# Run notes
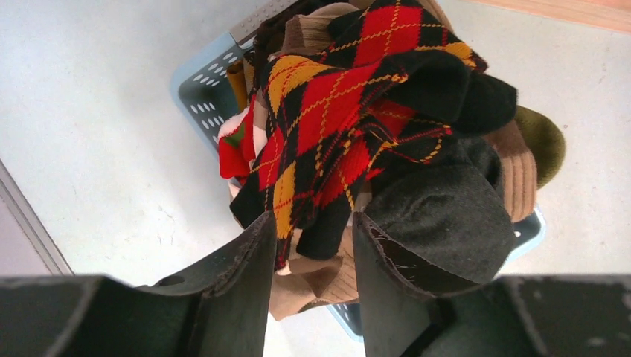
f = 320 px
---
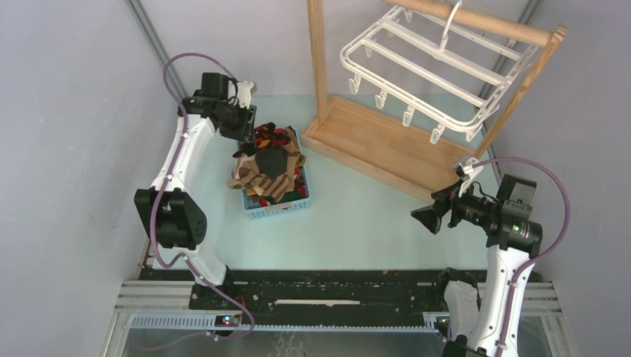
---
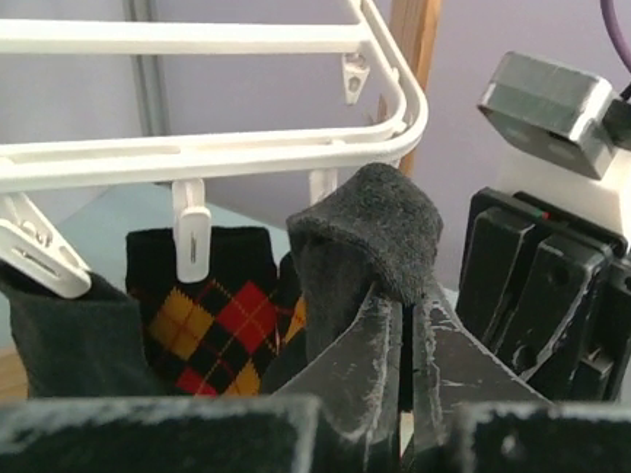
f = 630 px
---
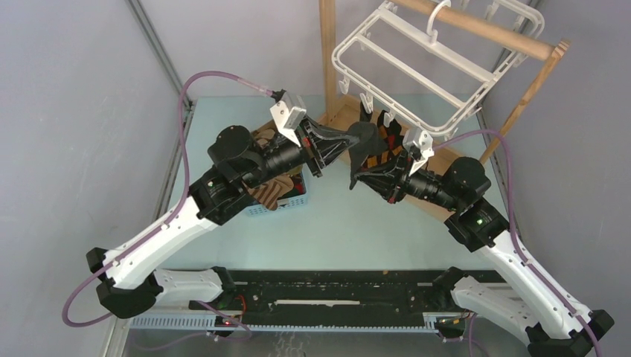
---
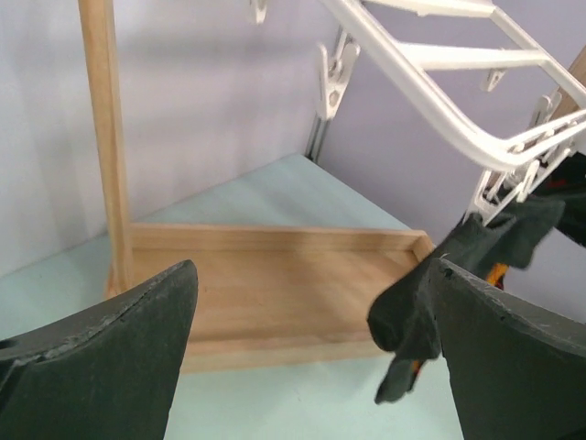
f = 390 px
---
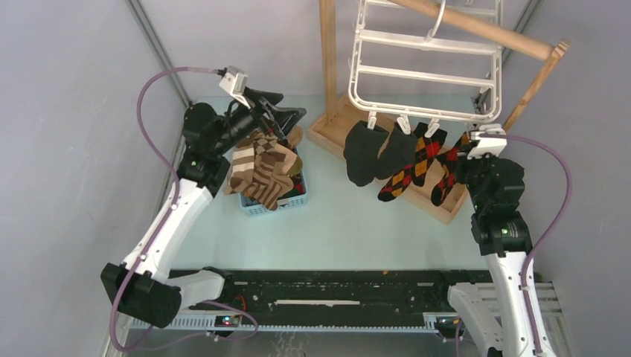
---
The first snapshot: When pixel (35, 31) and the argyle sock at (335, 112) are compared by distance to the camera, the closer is the argyle sock at (335, 112).
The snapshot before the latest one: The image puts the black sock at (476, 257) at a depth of 0.297 meters.
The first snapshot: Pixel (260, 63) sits 0.234 meters from the camera.
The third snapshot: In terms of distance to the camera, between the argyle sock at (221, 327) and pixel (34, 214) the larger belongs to the argyle sock at (221, 327).
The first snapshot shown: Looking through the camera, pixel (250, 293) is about 0.084 meters away.
